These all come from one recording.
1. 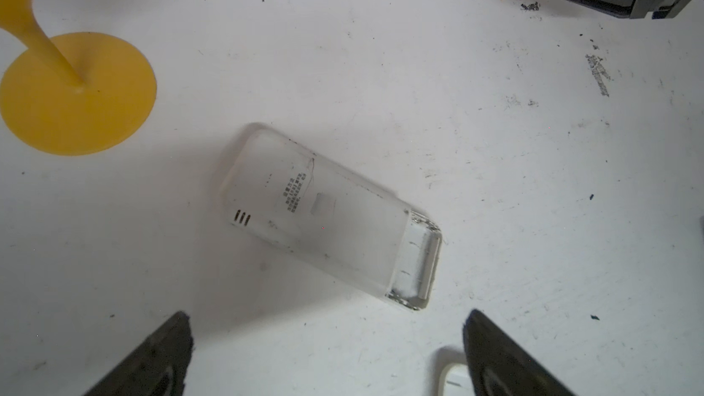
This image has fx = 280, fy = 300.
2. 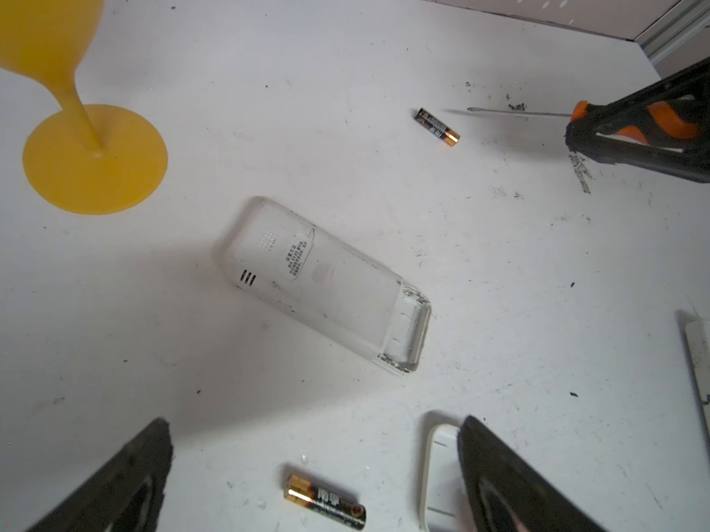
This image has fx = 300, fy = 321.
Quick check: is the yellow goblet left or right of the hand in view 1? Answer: left
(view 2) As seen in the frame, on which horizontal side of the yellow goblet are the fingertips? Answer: right
